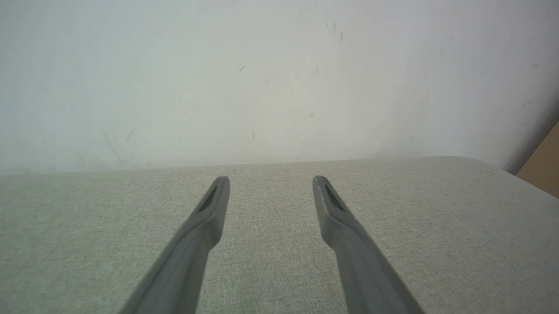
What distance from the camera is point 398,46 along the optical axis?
450 mm

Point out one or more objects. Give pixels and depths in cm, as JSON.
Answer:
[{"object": "white wall", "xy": [261, 78], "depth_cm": 39.9}]

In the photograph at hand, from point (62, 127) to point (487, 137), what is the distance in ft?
3.77

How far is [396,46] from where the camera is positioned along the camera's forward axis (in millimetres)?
448

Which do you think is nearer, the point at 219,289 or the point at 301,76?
the point at 219,289

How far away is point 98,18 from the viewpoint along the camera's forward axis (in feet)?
0.95

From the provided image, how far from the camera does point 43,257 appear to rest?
16.6cm

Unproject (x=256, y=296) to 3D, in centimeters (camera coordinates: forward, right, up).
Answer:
(15.1, -1.5, -10.4)

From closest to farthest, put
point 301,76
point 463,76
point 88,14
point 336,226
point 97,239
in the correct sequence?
1. point 336,226
2. point 97,239
3. point 88,14
4. point 301,76
5. point 463,76

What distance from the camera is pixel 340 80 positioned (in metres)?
0.45

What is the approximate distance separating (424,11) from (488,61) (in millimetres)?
300

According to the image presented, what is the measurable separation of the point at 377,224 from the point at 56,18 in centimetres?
48.5

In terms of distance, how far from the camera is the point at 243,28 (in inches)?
13.76

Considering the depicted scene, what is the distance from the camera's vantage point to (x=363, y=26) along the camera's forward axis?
405mm

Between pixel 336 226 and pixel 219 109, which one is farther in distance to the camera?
pixel 219 109

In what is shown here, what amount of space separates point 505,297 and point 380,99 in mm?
422

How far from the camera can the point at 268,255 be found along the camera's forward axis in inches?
7.12

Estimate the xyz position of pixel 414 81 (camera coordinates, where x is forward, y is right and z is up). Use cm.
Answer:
(50.7, 32.6, 16.5)
